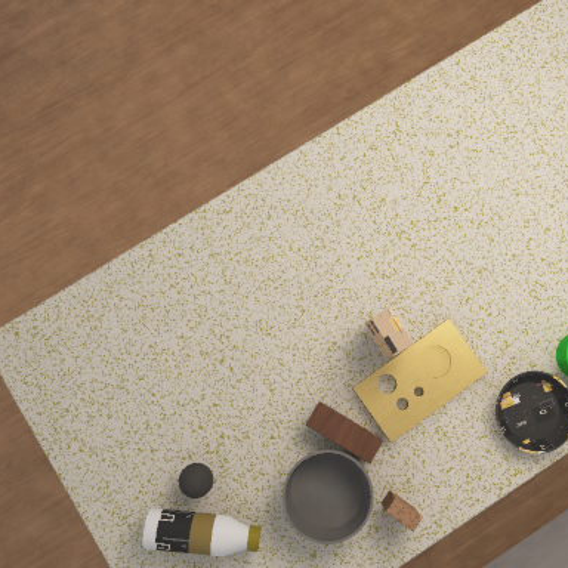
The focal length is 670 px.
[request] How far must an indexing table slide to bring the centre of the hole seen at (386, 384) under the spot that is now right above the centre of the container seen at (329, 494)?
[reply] 15.3 cm
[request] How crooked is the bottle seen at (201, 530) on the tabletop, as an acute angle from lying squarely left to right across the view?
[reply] 6°
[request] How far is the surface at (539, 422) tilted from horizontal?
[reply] 0°
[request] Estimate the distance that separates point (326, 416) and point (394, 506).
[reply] 13.3 cm
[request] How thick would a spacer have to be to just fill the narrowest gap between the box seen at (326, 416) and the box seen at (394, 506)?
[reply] 4.6 cm
